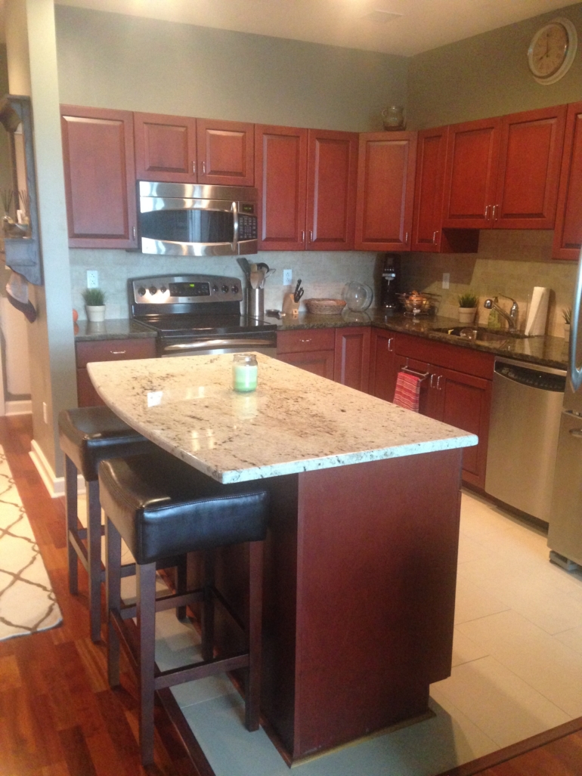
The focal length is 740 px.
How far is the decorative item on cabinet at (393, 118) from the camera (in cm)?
492.7
